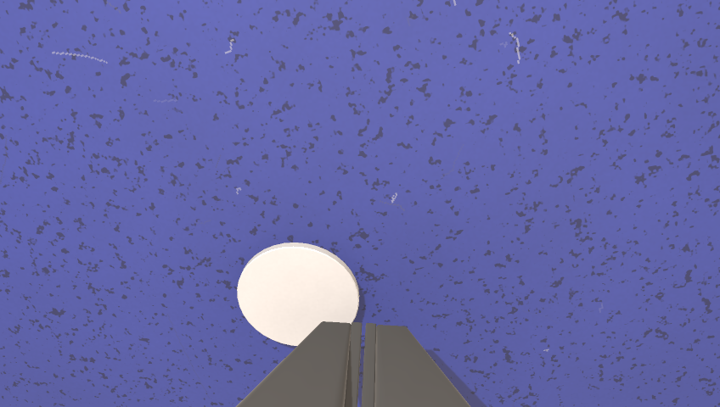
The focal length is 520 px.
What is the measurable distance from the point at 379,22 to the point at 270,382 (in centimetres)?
6.1

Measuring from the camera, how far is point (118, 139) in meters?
0.096

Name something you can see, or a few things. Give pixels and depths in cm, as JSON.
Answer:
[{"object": "coin", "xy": [296, 291], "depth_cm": 10.7}]

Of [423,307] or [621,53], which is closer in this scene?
[621,53]

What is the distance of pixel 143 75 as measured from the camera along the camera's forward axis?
9.1 cm

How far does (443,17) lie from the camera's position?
0.084 m

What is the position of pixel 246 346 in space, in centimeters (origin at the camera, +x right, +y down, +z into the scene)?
(-2.6, 3.2, 11.7)

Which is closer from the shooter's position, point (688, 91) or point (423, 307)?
point (688, 91)

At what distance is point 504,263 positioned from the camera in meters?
0.104

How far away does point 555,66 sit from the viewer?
0.087 m

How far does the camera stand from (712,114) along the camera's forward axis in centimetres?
8.9

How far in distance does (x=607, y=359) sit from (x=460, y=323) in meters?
0.034

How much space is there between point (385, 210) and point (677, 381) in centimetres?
7.8

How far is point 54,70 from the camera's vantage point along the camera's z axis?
0.091 m

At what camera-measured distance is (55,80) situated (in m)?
0.092

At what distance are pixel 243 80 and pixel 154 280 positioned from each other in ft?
0.160

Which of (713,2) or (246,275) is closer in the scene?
(713,2)

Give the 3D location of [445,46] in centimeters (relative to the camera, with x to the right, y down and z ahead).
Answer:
(1.4, -2.6, 8.6)
